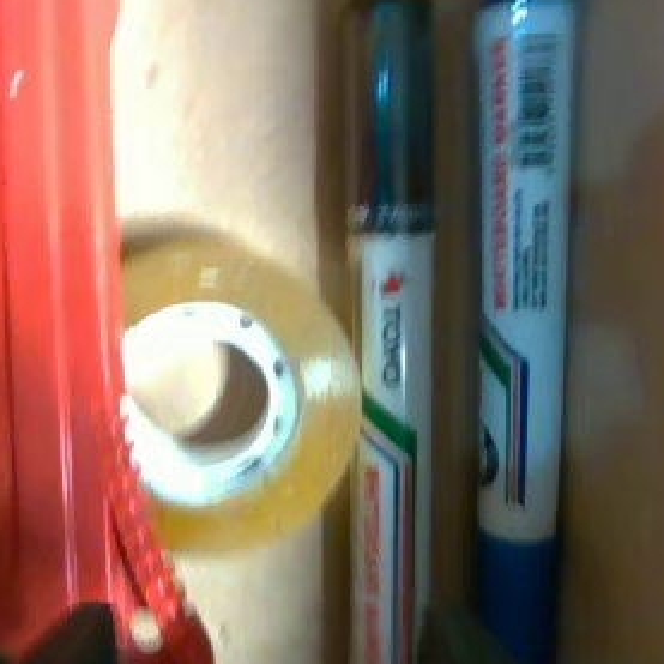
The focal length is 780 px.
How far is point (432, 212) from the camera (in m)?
0.139
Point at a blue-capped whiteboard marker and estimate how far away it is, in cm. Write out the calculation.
Location: (523, 29)
Opposite edges: (483, 315), (564, 318)
Size in the image = √((564 − 483)² + (318 − 315)²) = 81 px
Real size ≈ 1.4 cm
Depth = focal length × real size / size in the image = 780 × 1.4 / 81 = 13.5 cm
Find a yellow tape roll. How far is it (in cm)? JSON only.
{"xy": [240, 490], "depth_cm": 14.2}
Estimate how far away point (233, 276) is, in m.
0.135
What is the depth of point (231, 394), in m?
0.148
